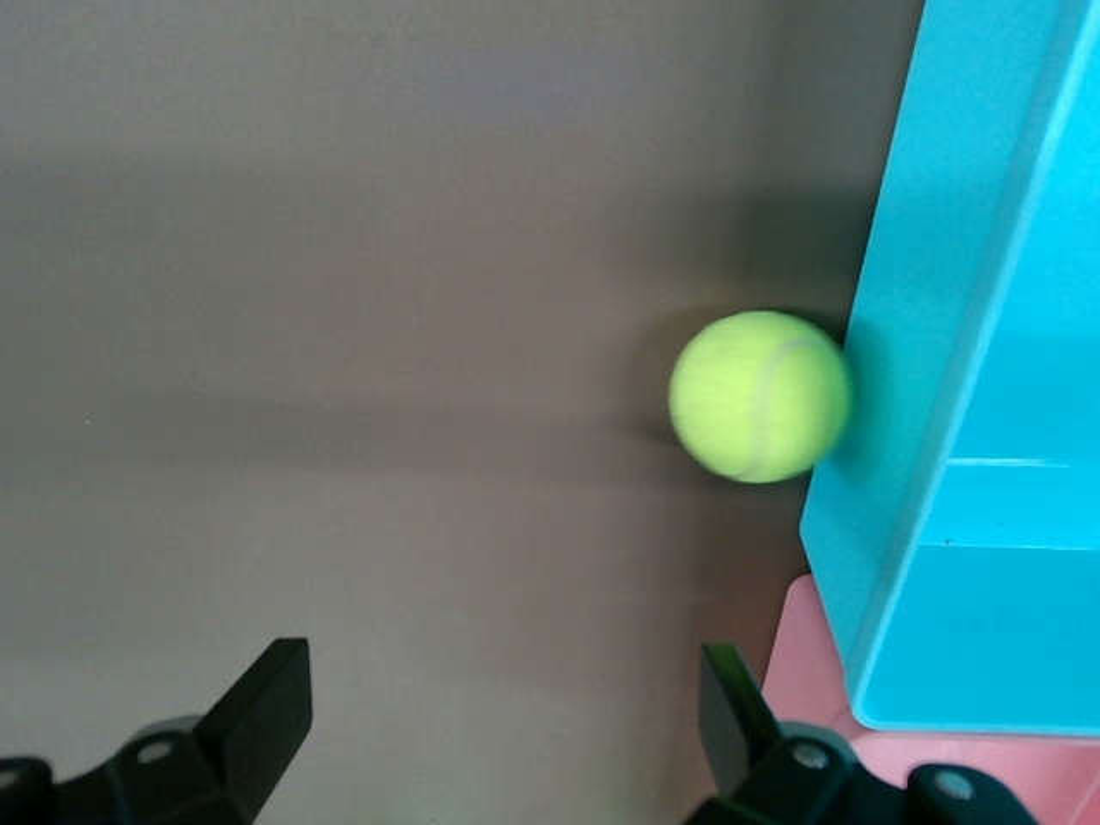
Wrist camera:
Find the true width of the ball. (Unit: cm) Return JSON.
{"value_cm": 6.8}
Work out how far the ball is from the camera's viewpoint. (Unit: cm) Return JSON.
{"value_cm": 23.9}
